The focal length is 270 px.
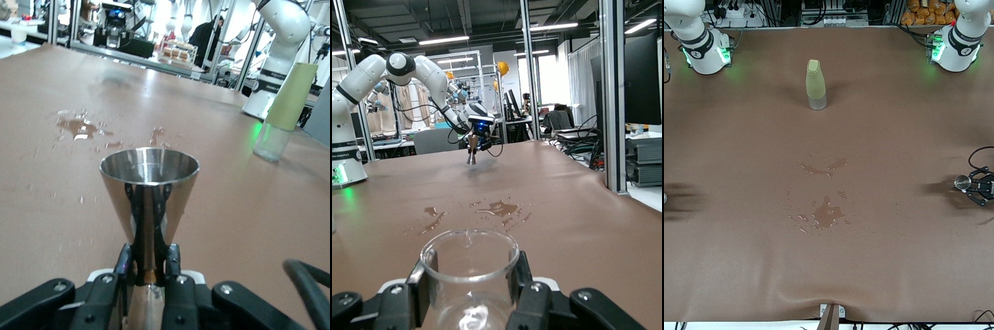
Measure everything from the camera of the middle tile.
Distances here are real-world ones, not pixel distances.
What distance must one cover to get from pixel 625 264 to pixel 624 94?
41.7cm

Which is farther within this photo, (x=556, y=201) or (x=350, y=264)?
(x=556, y=201)

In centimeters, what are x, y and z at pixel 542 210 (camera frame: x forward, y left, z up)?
(65.4, -11.1, -11.0)

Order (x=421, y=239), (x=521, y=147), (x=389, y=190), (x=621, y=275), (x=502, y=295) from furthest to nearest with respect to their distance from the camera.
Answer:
1. (x=521, y=147)
2. (x=389, y=190)
3. (x=421, y=239)
4. (x=621, y=275)
5. (x=502, y=295)

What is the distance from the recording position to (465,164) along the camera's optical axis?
1.31 meters

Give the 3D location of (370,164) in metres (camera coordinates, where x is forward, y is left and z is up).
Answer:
(1.683, 0.813, 0.002)

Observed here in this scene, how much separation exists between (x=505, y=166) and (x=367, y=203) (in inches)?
22.43

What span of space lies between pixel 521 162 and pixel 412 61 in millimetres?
673

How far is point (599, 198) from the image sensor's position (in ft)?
2.22

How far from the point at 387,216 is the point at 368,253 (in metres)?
0.20

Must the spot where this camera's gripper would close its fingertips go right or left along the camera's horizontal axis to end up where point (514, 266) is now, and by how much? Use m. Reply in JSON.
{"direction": "right", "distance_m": 0.023}

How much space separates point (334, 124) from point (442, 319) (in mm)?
1180

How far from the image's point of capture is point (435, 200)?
2.690ft

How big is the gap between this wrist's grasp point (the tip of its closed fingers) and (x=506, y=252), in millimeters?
25

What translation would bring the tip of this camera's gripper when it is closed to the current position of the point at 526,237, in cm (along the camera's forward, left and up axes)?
(36.9, -7.3, -8.5)

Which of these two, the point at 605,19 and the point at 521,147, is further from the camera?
the point at 521,147

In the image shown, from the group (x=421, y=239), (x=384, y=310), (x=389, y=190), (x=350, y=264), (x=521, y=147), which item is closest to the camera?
(x=384, y=310)

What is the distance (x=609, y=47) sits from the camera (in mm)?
617

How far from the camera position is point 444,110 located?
49.34 inches

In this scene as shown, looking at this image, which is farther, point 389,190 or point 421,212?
point 389,190

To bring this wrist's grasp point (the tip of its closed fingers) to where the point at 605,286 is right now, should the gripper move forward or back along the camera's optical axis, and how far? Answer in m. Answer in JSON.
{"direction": "forward", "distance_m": 0.207}

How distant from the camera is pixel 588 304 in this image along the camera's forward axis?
10.2cm

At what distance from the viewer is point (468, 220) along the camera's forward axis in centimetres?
64.9

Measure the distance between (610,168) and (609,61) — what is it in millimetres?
265

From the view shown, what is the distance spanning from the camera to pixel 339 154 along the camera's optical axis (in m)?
1.12

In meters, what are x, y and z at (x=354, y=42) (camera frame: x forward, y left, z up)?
(1.674, 0.910, 0.782)

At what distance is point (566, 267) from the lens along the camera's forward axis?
42.2 centimetres
